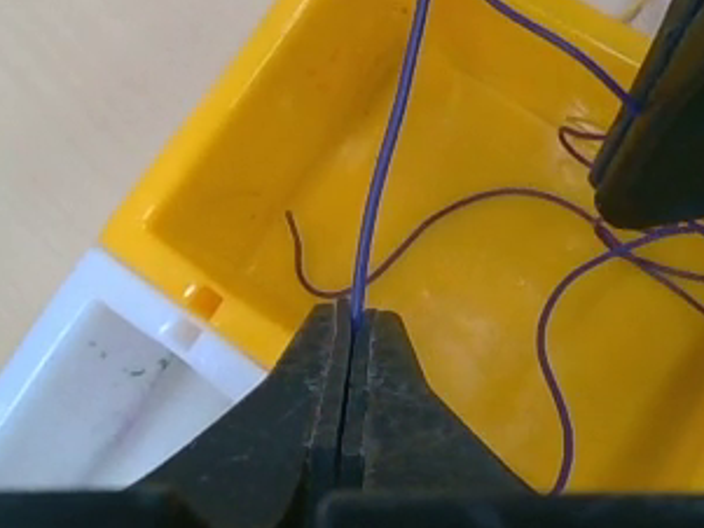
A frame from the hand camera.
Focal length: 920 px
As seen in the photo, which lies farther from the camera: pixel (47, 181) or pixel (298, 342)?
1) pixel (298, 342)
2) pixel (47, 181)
2
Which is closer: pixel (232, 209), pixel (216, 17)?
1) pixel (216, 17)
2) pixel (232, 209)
2
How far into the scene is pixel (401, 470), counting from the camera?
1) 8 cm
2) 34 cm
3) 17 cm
1
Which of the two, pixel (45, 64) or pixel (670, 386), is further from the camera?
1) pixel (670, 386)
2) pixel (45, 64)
2
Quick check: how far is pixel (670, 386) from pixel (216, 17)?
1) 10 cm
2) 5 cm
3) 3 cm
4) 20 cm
4
